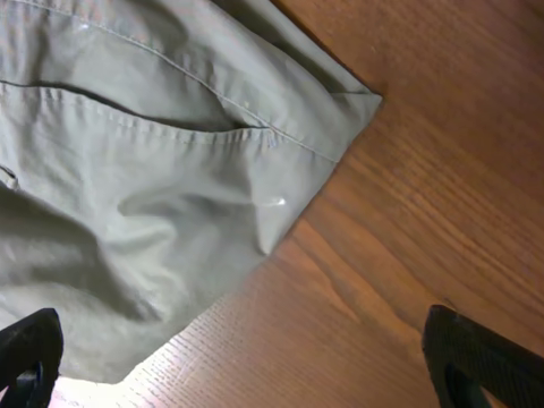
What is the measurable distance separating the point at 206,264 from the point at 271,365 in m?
0.087

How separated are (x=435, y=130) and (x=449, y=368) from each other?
179mm

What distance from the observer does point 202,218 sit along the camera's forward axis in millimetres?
240

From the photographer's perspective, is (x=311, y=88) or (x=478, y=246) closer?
(x=311, y=88)

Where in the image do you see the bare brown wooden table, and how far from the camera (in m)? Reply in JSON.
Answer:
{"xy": [469, 170], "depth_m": 0.238}

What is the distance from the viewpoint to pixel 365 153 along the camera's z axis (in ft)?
0.779

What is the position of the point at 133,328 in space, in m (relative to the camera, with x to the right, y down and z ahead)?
(-0.096, 0.086, 0.247)

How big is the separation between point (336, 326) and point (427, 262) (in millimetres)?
74

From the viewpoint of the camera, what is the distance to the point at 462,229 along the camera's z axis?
0.243m

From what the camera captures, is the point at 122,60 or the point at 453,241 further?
the point at 453,241

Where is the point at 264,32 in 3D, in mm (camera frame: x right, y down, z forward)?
(-5, -107, 227)

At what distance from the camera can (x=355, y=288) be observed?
0.251 metres

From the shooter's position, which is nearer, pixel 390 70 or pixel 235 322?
pixel 390 70

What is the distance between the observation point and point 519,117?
0.233 meters

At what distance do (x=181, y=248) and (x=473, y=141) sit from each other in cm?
19.4

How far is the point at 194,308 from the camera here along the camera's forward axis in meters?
0.252

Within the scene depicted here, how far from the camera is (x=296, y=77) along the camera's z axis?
22.2 cm

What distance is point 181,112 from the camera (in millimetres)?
229
